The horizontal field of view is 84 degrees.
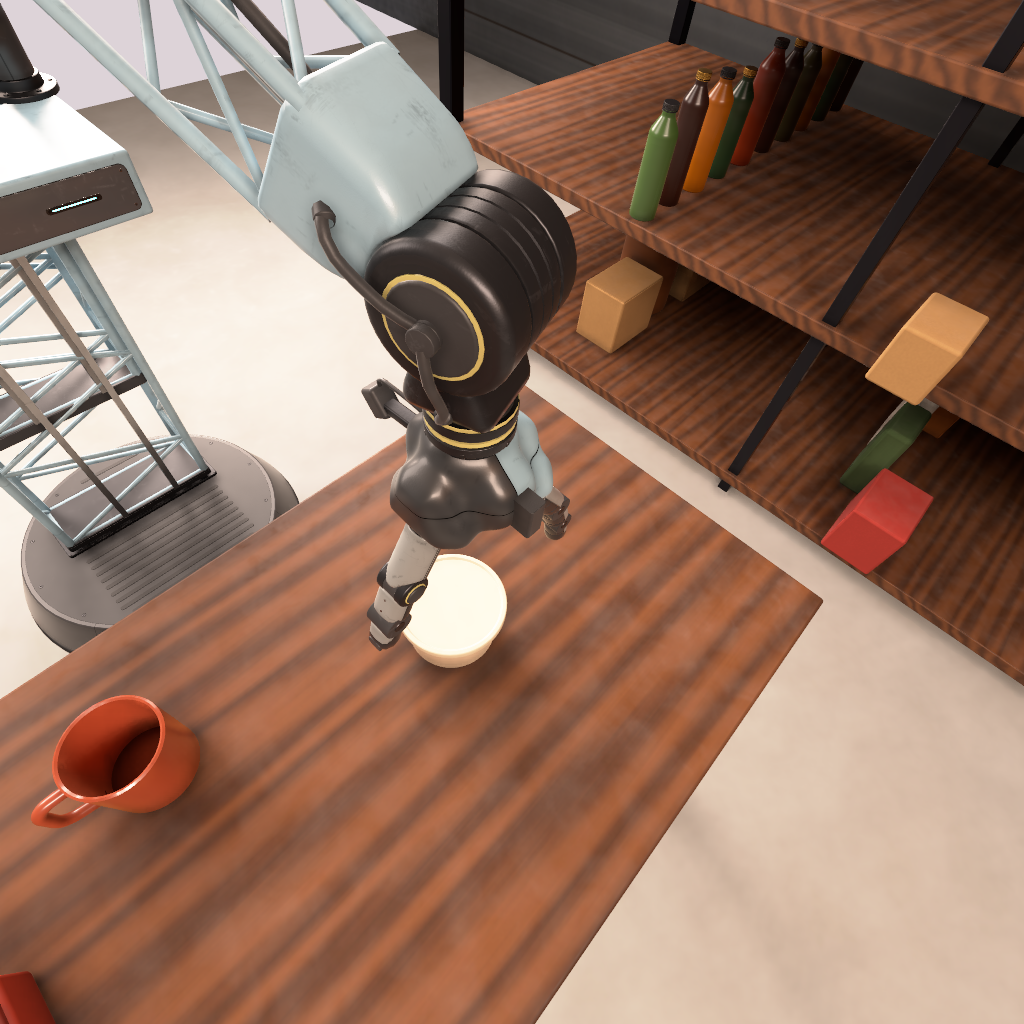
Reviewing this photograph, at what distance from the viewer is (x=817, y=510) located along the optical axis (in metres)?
1.752

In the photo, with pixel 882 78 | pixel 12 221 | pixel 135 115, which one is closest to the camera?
pixel 12 221

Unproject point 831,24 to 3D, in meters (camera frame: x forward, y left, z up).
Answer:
(1.026, -0.579, 0.884)

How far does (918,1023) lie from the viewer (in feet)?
3.742

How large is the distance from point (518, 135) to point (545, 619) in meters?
1.694

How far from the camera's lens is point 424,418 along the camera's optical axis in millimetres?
346

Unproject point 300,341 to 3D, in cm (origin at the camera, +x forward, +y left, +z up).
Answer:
(213.0, 79.6, 64.2)

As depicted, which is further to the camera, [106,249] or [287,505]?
[106,249]

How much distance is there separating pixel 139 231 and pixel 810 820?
3.213m

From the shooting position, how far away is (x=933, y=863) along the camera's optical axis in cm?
130.6

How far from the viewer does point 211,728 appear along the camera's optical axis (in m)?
0.606

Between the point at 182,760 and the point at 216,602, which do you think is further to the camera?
the point at 216,602

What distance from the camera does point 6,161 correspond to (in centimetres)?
66.9

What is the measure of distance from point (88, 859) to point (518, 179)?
2.242ft

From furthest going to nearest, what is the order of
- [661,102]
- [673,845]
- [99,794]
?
[661,102] → [673,845] → [99,794]

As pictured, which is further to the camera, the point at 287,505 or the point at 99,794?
the point at 287,505

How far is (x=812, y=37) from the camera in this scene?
3.458 feet

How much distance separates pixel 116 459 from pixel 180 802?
44.63 inches

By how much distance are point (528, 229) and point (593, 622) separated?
1.761 ft

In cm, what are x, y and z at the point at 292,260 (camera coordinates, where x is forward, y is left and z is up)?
(241.1, 93.5, 107.1)

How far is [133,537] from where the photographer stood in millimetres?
1281

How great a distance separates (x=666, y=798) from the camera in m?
0.602

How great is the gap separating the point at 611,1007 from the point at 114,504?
1466 millimetres
